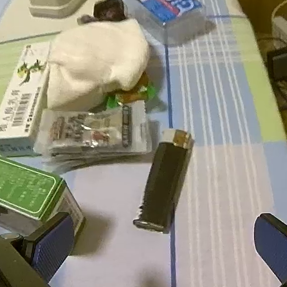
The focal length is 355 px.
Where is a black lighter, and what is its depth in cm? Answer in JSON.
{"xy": [165, 180], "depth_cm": 25.3}
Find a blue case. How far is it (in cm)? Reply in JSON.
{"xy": [167, 5], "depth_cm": 35.3}
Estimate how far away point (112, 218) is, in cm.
24.6
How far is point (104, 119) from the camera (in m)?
0.272
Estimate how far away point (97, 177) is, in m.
0.269
